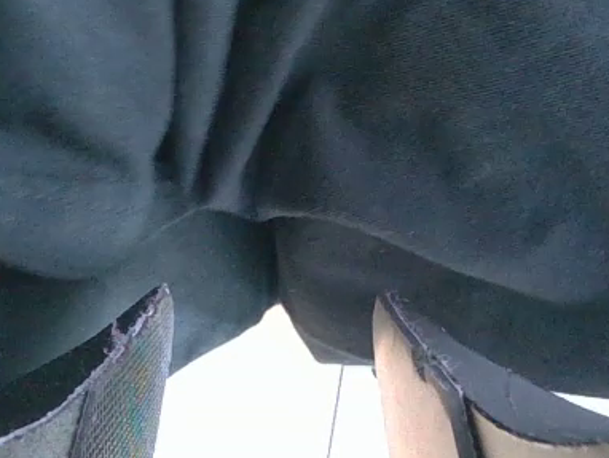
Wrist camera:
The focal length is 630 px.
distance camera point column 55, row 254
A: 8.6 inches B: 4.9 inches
B
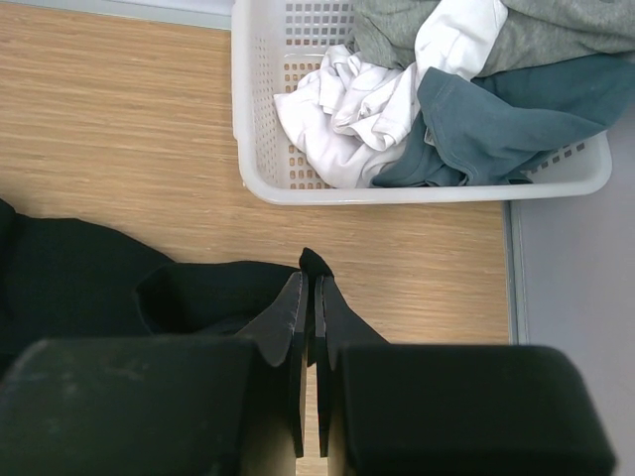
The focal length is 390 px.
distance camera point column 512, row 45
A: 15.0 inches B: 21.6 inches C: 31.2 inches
A
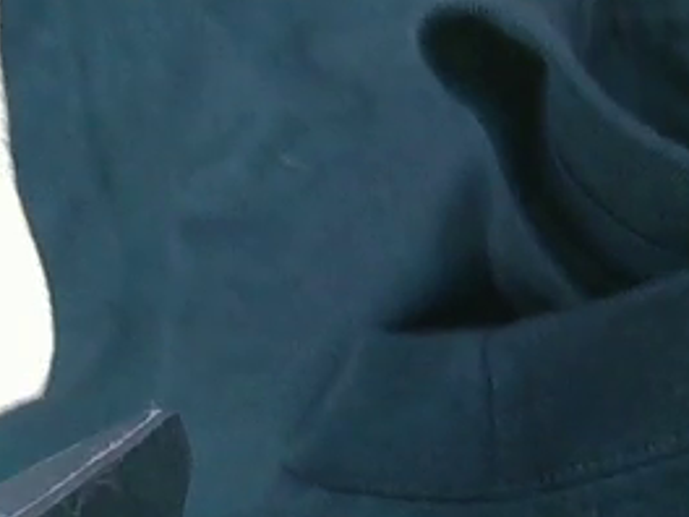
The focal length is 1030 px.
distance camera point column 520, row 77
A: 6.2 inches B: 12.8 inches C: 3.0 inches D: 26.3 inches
A
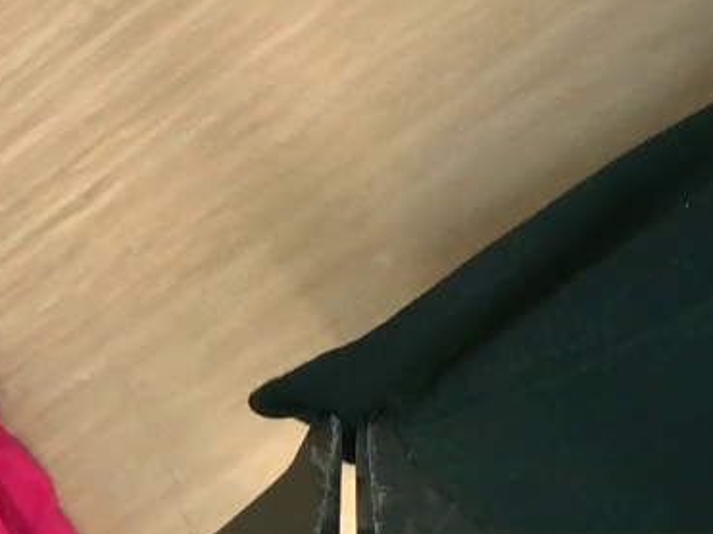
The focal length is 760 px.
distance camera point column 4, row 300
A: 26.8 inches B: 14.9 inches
B
